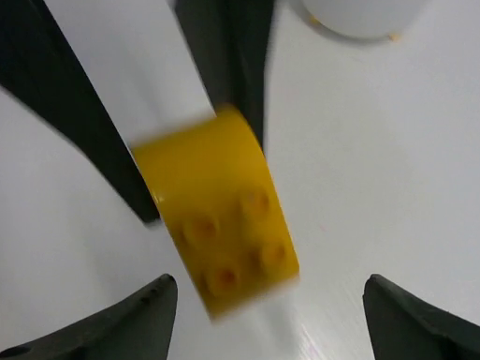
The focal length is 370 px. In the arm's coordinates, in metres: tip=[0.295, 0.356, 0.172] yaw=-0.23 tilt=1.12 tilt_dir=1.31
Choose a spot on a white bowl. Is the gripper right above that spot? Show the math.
White bowl: pixel (363, 13)
Where the gripper would land: (269, 282)
Error right in the image: about 0.099 m
Error up in the image: about 0.268 m
Image right, in the arm's axes = (cos(yaw), sin(yaw)) = (cos(-0.23), sin(-0.23)) = (0.974, -0.228)
Image up, in the arm's axes = (-sin(yaw), cos(yaw)) = (0.228, 0.974)
Move = error right * image right + error up * image up = 0.099 * (0.974, -0.228) + 0.268 * (0.228, 0.974) = (0.158, 0.238) m
Target = tip + move = (0.295, 0.356) + (0.158, 0.238) = (0.453, 0.594) m
Distance to move = sqrt(0.158^2 + 0.238^2) = 0.286 m
Lined up (within 0.02 m)? 0.286 >= 0.02, so no
